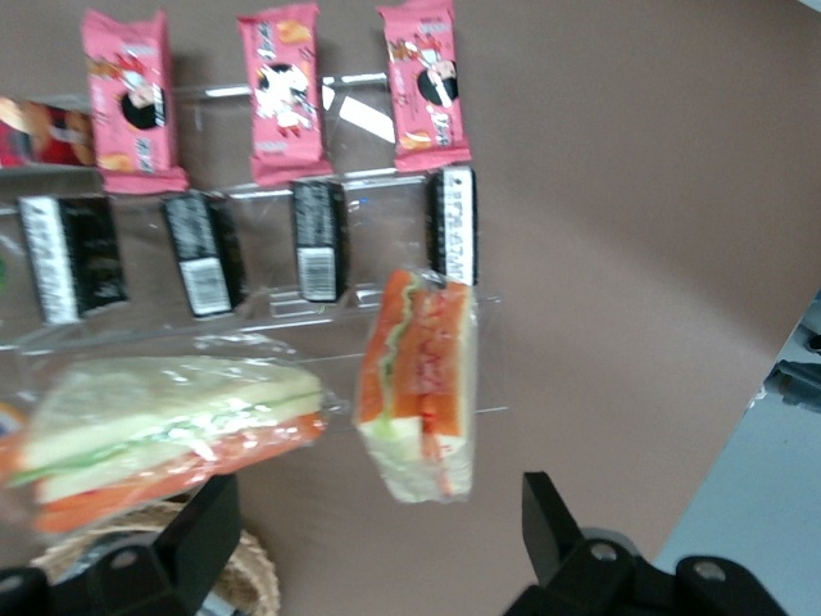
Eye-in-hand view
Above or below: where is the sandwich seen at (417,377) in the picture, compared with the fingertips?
Above.
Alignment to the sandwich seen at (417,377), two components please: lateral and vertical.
Right: 1.0 cm, up: 1.4 cm.
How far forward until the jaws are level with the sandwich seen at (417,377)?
~6.8 cm.
